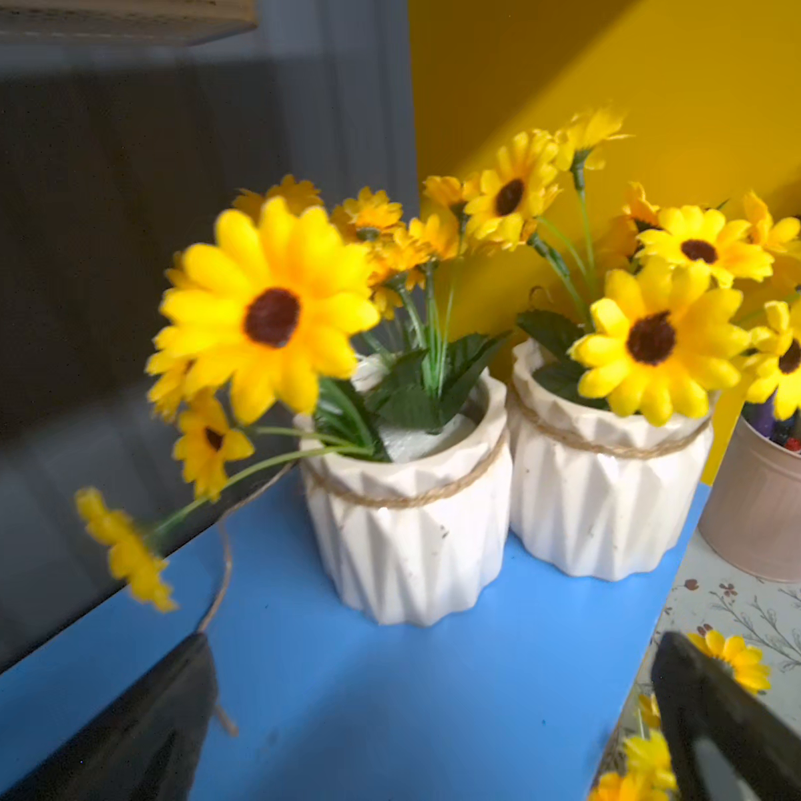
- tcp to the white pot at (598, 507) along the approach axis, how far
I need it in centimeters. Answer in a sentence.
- Counting only the direction the gripper points, the white pot at (598, 507) is ahead of the jaw tips by 8.0 cm.
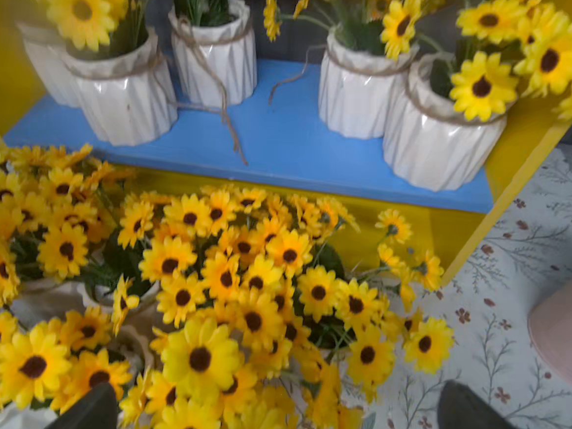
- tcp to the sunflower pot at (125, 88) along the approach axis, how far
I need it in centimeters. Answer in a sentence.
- Counting only the direction the gripper points, the sunflower pot at (125, 88) is ahead of the jaw tips by 25.3 cm.
